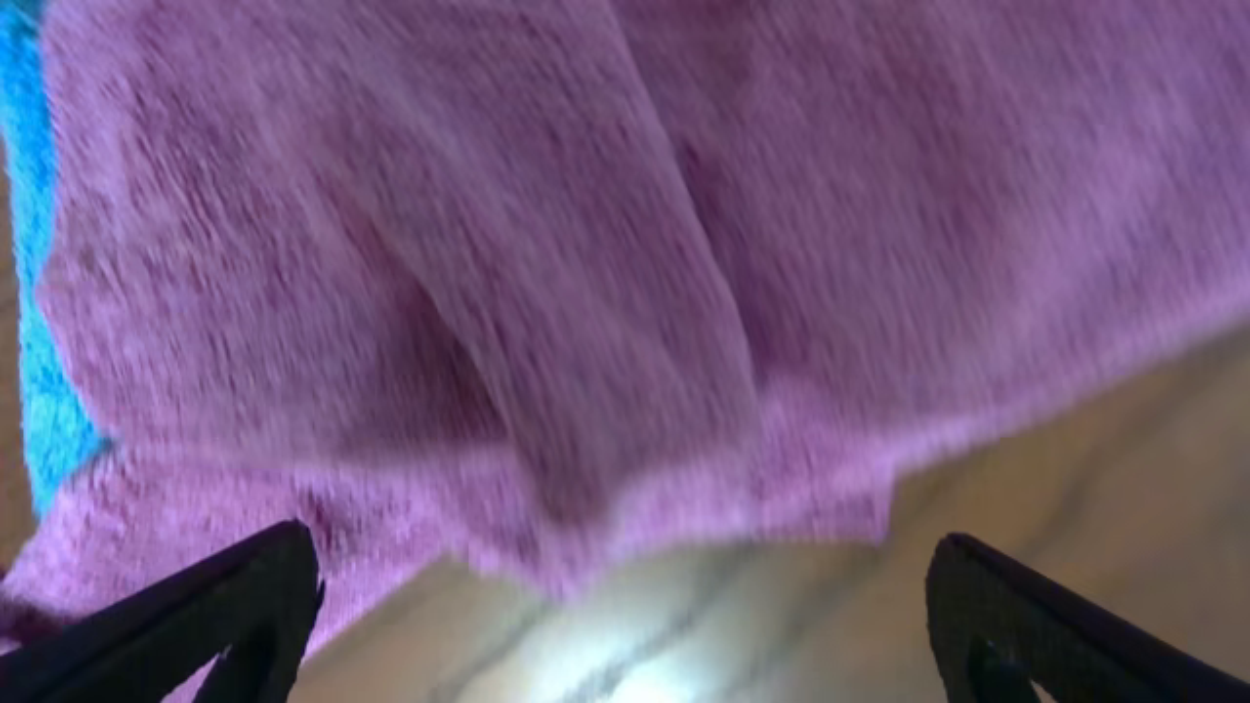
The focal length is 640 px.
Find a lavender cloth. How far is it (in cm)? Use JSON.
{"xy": [543, 284], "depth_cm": 9.6}
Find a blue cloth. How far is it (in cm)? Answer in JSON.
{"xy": [63, 440], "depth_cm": 14.6}
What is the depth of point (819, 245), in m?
0.114
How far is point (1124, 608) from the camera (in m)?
0.144
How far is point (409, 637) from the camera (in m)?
0.178
